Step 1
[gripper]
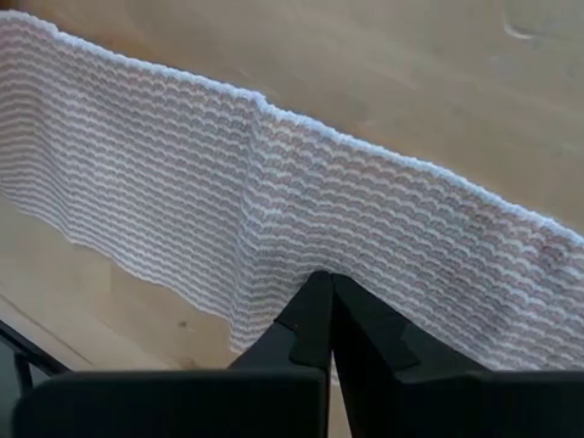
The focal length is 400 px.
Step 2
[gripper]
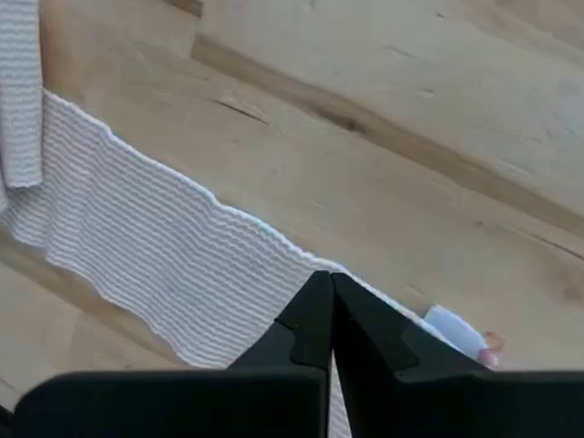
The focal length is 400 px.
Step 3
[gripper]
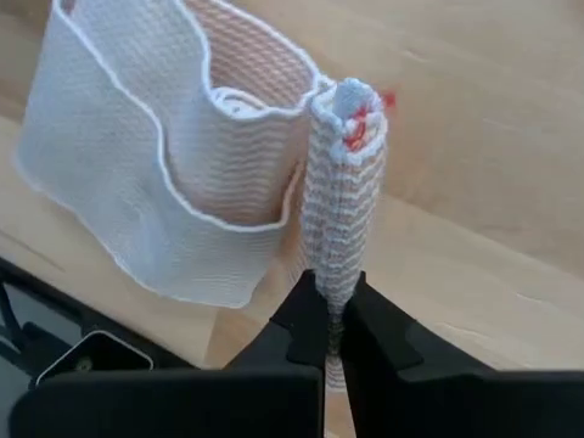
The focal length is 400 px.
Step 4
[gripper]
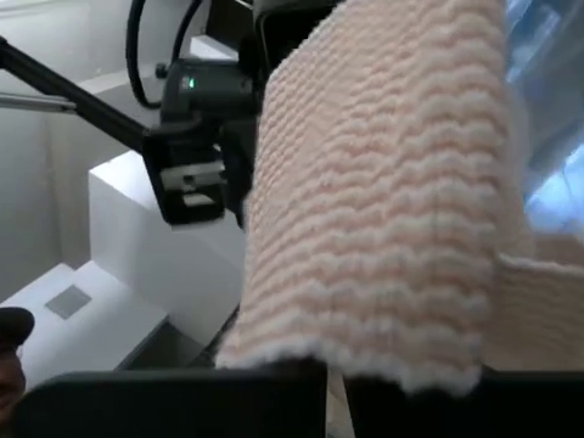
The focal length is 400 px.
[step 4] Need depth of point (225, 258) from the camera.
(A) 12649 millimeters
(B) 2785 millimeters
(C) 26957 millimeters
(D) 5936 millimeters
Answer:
B
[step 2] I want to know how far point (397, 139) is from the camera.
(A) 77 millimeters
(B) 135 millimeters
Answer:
B
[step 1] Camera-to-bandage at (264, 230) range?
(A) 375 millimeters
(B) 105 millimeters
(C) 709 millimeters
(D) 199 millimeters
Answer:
B
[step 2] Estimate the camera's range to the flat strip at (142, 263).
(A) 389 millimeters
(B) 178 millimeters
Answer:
B
